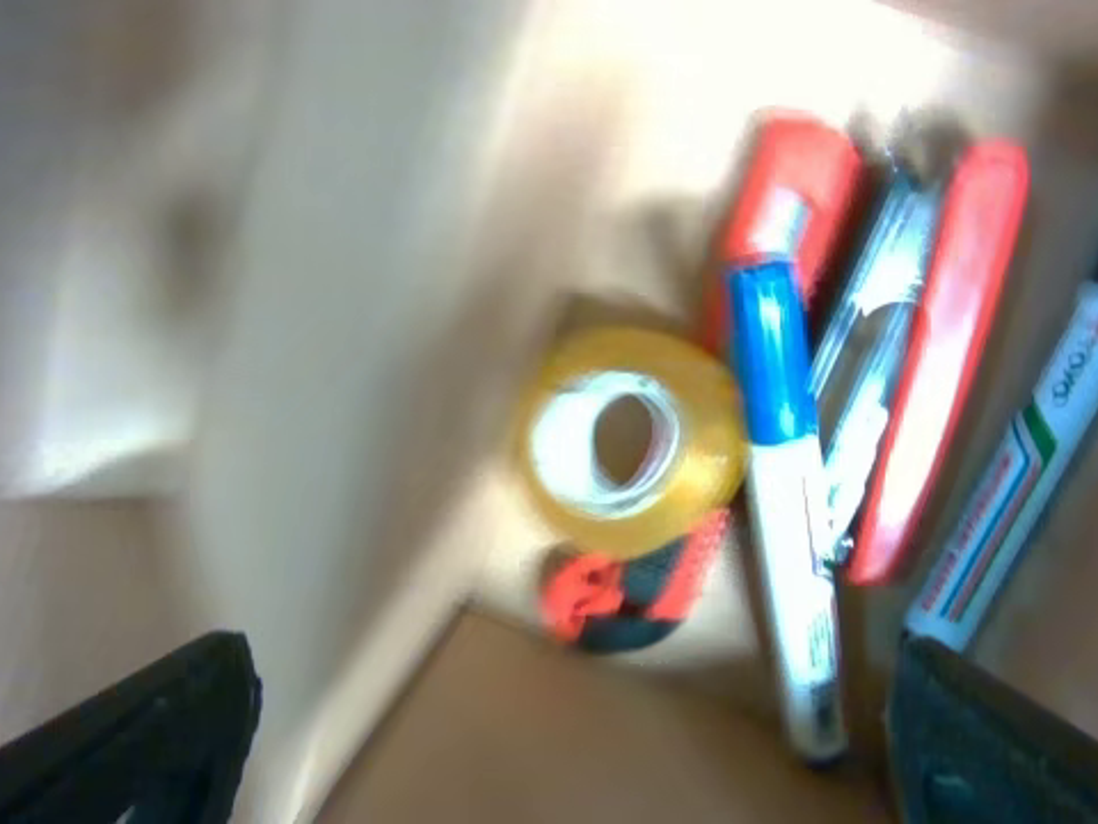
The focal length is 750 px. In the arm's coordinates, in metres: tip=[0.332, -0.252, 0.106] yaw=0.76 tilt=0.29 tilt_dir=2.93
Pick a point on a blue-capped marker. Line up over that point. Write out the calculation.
Blue-capped marker: at (788, 484)
Spot straight below the gripper: (621, 465)
Error right in the image ≈ 0.040 m
Error up in the image ≈ -0.001 m
Image right, in the arm's axes = (cos(yaw), sin(yaw)) = (cos(0.76), sin(0.76)) = (0.725, 0.689)
Image up, in the arm's axes = (-sin(yaw), cos(yaw)) = (-0.689, 0.725)
Move = error right × image right + error up × image up = 0.040 × (0.725, 0.689) + (-0.001) × (-0.689, 0.725) = (0.030, 0.027) m
Goal = tip + move = (0.332, -0.252) + (0.030, 0.027) = (0.362, -0.225) m
Distance to move = √(0.030² + 0.027²) = 0.040 m
Lined up to begin with (within 0.02 m)? 0.040 ≥ 0.02, so no
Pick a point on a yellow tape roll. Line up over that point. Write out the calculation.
Yellow tape roll: at (614, 365)
Spot straight below the gripper: (621, 465)
Error right in the image ≈ -0.001 m
Error up in the image ≈ 0.026 m
Image right, in the arm's axes = (cos(yaw), sin(yaw)) = (cos(0.76), sin(0.76)) = (0.725, 0.689)
Image up, in the arm's axes = (-sin(yaw), cos(yaw)) = (-0.689, 0.725)
Move = error right × image right + error up × image up = -0.001 × (0.725, 0.689) + 0.026 × (-0.689, 0.725) = (-0.019, 0.018) m
Goal = tip + move = (0.332, -0.252) + (-0.019, 0.018) = (0.313, -0.234) m
Distance to move = √((-0.019)² + 0.018²) = 0.026 m
Lined up to begin with (within 0.02 m)? 0.026 ≥ 0.02, so no
